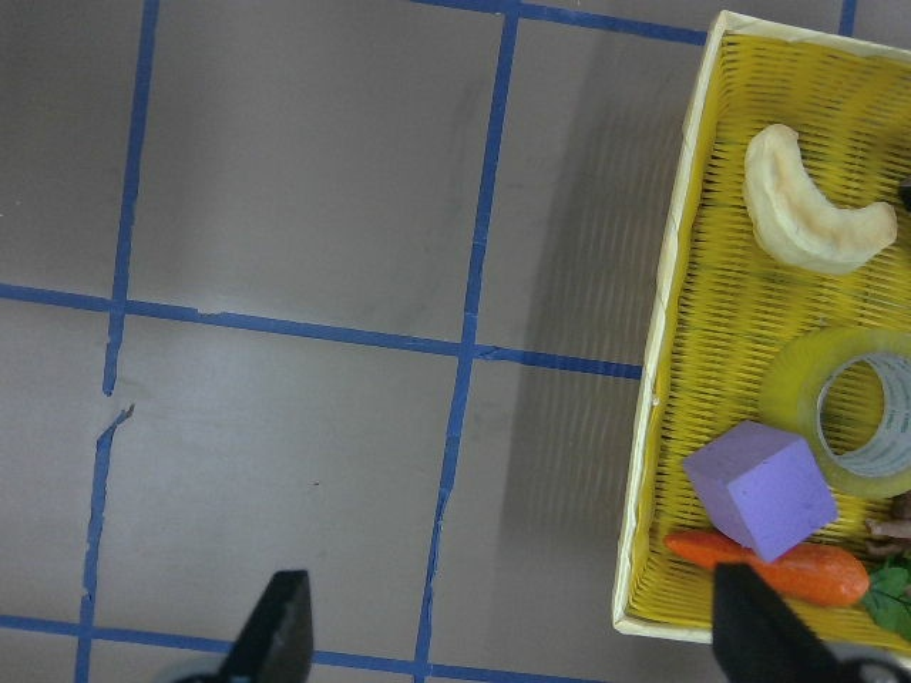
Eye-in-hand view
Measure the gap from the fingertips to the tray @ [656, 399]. 27.8 centimetres
